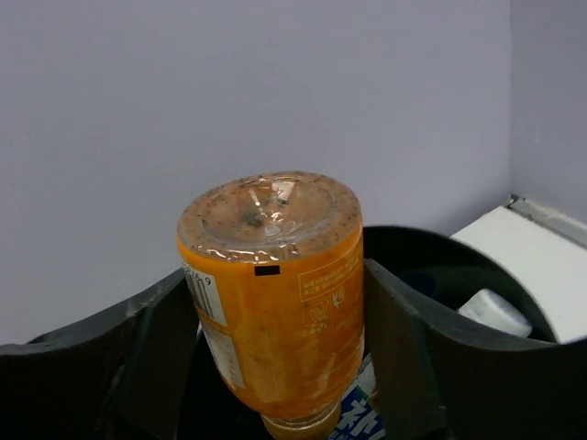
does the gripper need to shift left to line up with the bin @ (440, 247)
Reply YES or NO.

NO.

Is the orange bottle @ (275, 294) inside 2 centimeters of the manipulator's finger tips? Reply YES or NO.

NO.

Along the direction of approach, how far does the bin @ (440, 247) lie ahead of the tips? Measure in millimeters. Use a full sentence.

Projected onto the approach axis, the distance from the fingertips to the bin @ (440, 247) comes to 62 millimeters.

